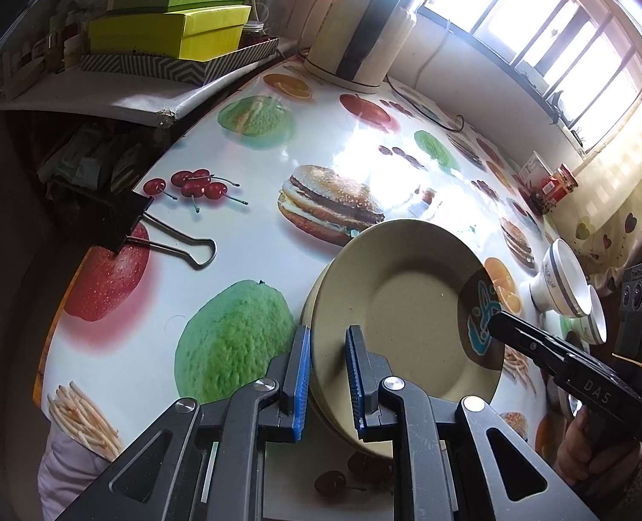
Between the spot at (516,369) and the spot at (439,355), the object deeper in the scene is the spot at (516,369).
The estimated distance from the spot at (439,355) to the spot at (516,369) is fifteen centimetres.
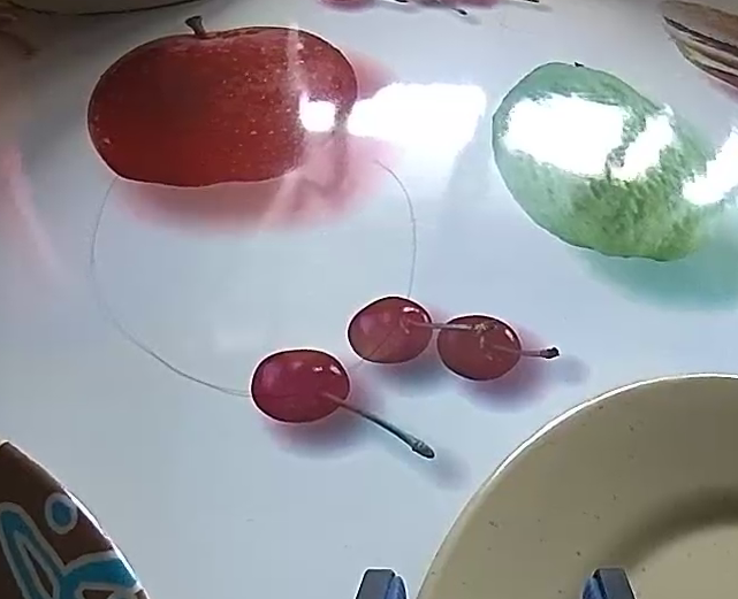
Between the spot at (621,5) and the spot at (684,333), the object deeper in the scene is the spot at (621,5).
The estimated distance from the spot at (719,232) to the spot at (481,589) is fourteen centimetres.
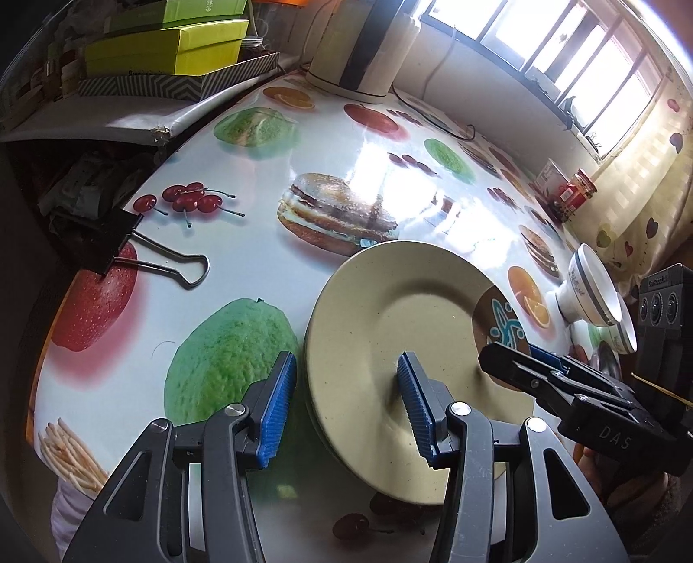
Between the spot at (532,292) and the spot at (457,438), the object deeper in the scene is the spot at (532,292).
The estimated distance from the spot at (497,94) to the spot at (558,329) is fifty-nine centimetres.
